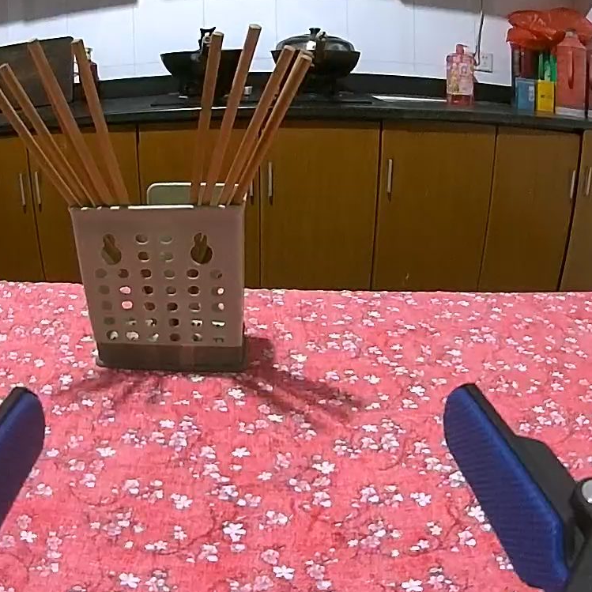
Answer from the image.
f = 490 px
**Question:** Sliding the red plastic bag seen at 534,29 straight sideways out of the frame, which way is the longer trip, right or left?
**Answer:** left

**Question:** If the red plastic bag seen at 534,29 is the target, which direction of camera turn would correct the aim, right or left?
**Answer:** right

